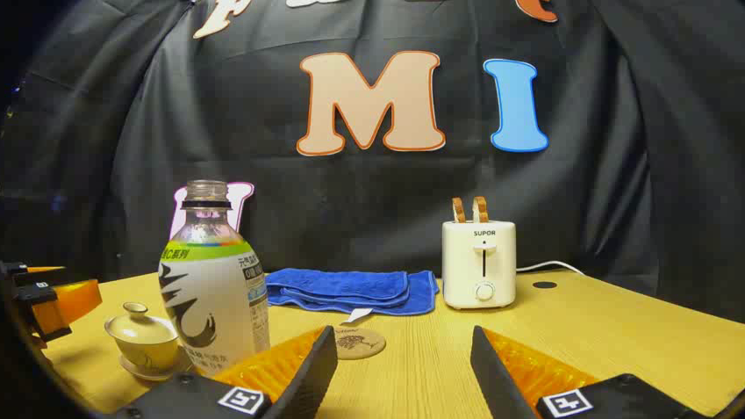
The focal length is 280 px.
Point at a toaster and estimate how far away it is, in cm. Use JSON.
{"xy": [478, 263], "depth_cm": 45.0}
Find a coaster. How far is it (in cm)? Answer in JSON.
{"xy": [361, 343], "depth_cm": 34.3}
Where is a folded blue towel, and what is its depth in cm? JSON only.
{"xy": [350, 289], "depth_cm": 52.9}
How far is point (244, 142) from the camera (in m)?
0.670
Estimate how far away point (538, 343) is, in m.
0.312
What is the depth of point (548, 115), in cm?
69.3
